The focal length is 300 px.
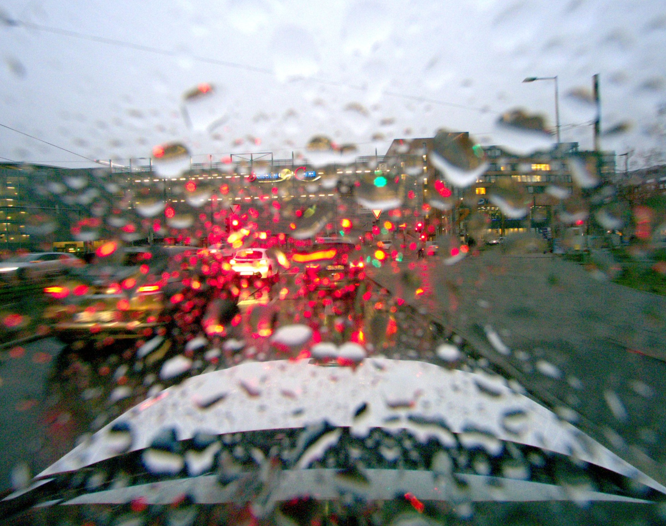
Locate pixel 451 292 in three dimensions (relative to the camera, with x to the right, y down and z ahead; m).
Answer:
(3.33, 0.80, 8.56)

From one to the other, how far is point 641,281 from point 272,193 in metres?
73.2

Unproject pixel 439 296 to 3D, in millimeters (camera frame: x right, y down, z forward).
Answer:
(2823, 863, 8084)

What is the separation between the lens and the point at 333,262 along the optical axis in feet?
27.4

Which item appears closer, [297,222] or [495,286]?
[495,286]

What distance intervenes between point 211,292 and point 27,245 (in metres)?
106

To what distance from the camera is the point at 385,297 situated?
844cm

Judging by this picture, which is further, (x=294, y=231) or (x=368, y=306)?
(x=294, y=231)

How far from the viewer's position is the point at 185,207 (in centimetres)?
7582

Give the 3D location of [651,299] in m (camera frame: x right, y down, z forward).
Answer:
(6.45, 0.72, 6.24)

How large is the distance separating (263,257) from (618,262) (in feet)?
52.4

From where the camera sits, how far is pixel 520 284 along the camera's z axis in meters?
9.09

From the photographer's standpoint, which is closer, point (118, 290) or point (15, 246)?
point (118, 290)

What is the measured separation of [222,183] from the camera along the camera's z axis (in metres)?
19.6

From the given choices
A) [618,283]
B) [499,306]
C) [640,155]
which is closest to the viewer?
[499,306]

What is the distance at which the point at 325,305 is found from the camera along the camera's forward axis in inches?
329

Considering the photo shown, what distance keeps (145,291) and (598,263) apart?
604 inches

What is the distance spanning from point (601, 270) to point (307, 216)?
67469 millimetres

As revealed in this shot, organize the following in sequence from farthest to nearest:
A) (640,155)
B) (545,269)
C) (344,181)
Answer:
(344,181) > (545,269) > (640,155)

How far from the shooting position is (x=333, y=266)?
8.39 metres

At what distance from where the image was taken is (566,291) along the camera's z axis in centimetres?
780

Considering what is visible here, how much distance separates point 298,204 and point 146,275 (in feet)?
239

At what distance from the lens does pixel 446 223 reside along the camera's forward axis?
57478 mm
